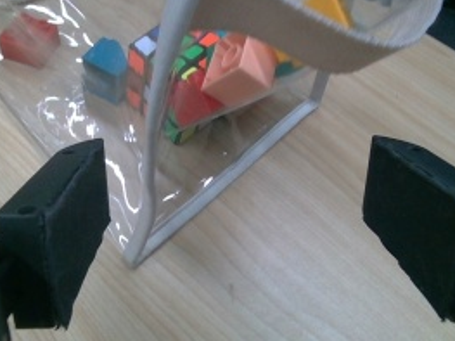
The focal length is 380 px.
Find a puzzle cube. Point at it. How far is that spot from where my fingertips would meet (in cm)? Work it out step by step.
Where the fingertips would meet: at (235, 155), depth ≈ 11.2 cm
Puzzle cube: at (104, 61), depth ≈ 26.1 cm
Forward = object depth − fingertip depth = 26.1 − 11.2 = 14.9 cm
Right of the fingertips ≈ -7.9 cm
Down from the fingertips ≈ -5.6 cm
Straight-line distance = √(forward² + right² + down²) = √(14.9² + (-7.9)² + (-5.6)²) = 17.8 cm
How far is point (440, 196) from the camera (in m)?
0.071
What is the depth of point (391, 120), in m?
0.330
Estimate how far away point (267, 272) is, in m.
0.228
